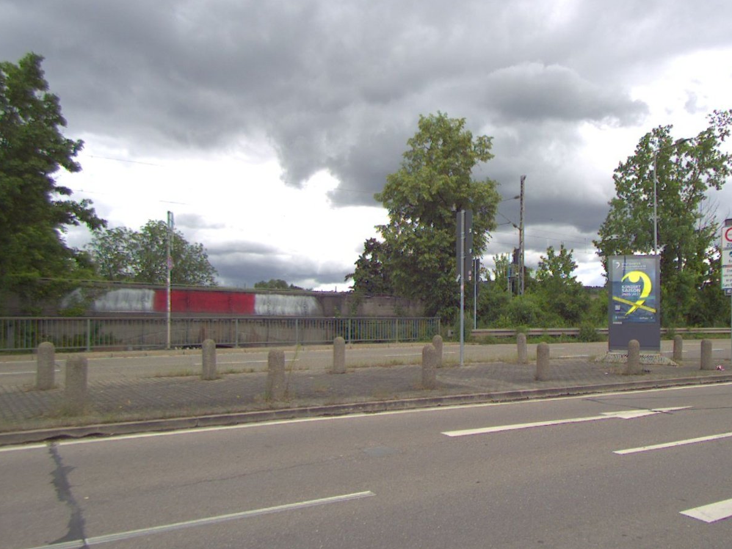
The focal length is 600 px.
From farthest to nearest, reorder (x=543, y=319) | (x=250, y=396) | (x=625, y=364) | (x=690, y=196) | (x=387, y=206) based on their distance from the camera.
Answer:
(x=690, y=196)
(x=543, y=319)
(x=387, y=206)
(x=625, y=364)
(x=250, y=396)

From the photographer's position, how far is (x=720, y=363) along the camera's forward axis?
15084 millimetres

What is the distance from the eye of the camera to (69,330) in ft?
85.2

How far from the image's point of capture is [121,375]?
13089 mm

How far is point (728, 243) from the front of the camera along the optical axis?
1580 centimetres

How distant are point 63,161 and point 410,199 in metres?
13.1

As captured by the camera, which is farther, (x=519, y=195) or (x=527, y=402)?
(x=519, y=195)

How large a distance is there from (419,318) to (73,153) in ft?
45.5

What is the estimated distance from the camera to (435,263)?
28035 millimetres

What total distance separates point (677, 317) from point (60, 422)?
38479 millimetres

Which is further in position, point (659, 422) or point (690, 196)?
point (690, 196)

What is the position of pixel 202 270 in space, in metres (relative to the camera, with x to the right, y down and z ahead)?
(-13.72, -0.26, 52.51)

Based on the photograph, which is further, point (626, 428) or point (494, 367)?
point (494, 367)

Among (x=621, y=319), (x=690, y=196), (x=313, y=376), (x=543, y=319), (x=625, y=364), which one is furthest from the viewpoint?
(x=690, y=196)

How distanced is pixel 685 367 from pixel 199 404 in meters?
10.2

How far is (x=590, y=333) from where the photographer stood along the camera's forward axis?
30101 millimetres

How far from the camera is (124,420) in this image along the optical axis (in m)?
7.46

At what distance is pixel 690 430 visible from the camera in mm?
7189

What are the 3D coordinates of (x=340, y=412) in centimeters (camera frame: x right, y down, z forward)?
(-34, 189, 852)

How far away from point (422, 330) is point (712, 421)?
58.8 feet

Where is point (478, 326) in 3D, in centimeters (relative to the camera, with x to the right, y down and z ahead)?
(514, 226, 2688)

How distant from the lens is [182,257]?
170ft

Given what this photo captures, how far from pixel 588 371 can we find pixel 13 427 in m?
10.4
